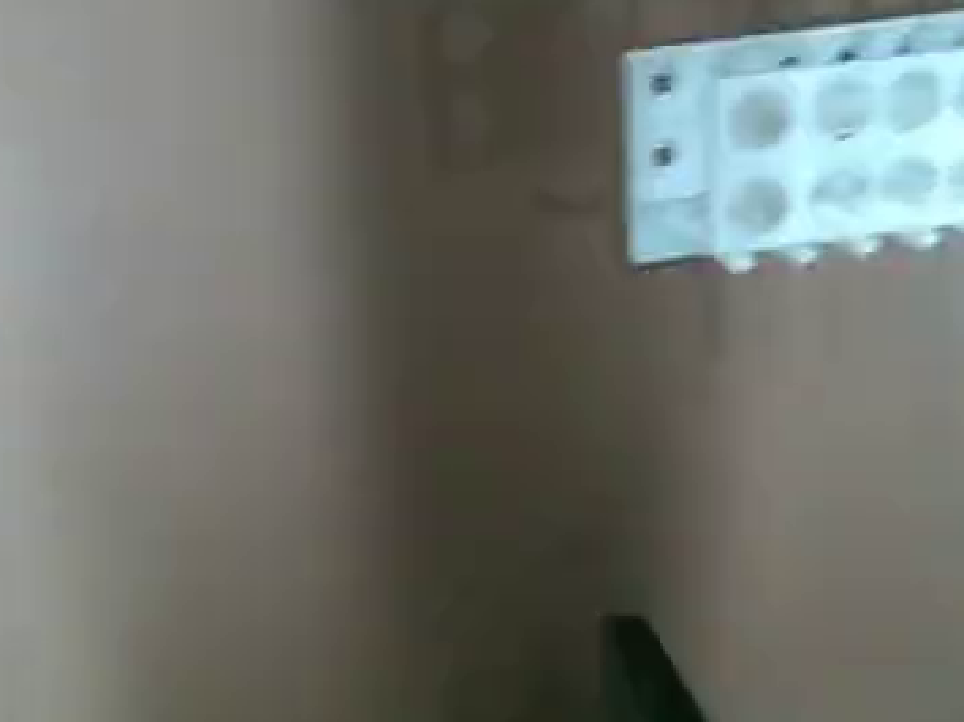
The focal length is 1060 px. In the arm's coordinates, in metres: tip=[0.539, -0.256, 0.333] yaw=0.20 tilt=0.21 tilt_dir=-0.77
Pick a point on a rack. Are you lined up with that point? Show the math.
Rack: at (902, 142)
Where the gripper would land: (251, 181)
Gap right in the image ≈ 0.245 m
Gap up in the image ≈ 0.028 m
Image right, in the arm's axes = (cos(yaw), sin(yaw)) = (cos(0.20), sin(0.20)) = (0.980, 0.199)
Image up, in the arm's axes = (-sin(yaw), cos(yaw)) = (-0.199, 0.980)
Move = gap right * image right + gap up * image up = 0.245 * (0.980, 0.199) + 0.028 * (-0.199, 0.980) = (0.235, 0.076) m
Goal = tip + move = (0.539, -0.256) + (0.235, 0.076) = (0.774, -0.180) m
Length of the move = sqrt(0.235^2 + 0.076^2) = 0.247 m
Lined up (within 0.02 m)? 0.247 >= 0.02, so no
